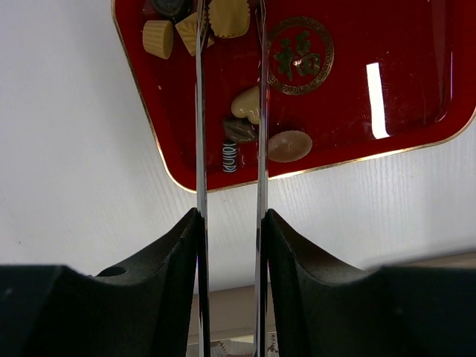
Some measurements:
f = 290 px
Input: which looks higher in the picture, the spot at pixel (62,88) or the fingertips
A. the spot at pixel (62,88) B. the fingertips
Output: A.
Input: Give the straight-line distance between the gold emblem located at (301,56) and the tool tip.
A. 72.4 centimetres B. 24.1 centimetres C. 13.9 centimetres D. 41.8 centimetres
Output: C.
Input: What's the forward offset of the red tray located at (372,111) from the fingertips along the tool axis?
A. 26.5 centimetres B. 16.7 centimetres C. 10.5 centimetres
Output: C.
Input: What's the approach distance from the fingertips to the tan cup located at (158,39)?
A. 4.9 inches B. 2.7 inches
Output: A.
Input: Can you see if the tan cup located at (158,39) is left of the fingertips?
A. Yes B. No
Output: A.
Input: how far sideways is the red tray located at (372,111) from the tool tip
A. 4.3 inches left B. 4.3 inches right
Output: B.
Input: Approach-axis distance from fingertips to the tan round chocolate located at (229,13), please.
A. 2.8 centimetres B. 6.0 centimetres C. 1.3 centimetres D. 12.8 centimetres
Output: D.
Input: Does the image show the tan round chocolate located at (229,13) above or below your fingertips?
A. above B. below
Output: A.
